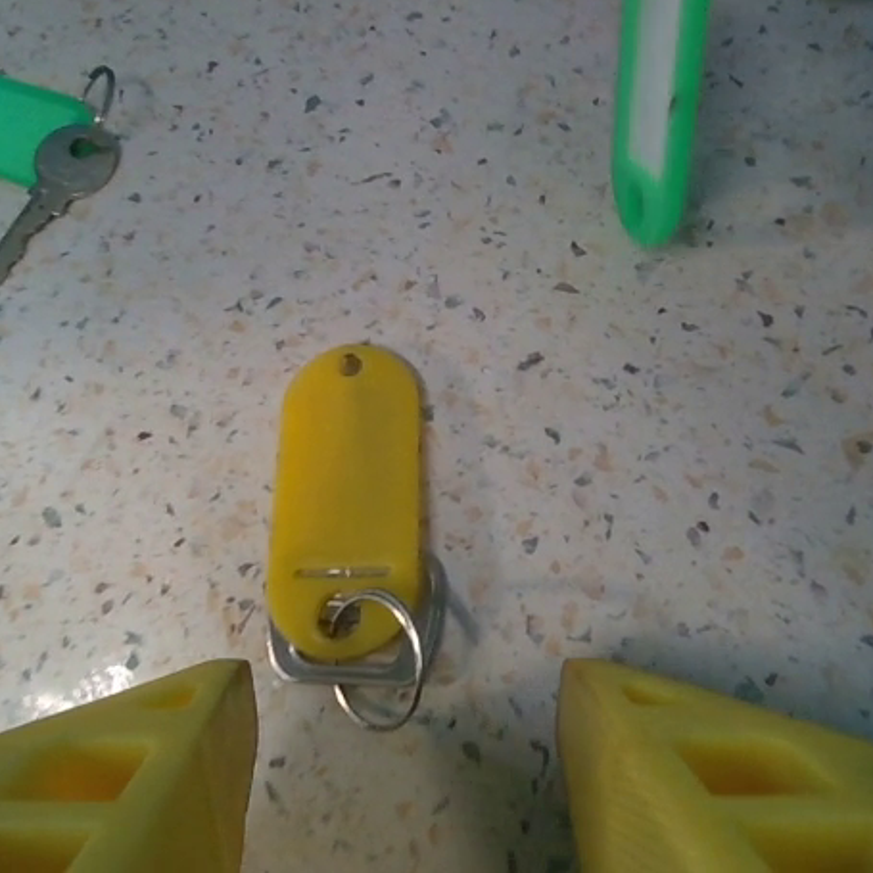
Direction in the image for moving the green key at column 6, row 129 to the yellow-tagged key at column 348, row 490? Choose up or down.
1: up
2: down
2
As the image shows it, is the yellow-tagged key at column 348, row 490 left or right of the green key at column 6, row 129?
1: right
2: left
1
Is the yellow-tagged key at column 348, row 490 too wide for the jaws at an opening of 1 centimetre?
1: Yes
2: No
1
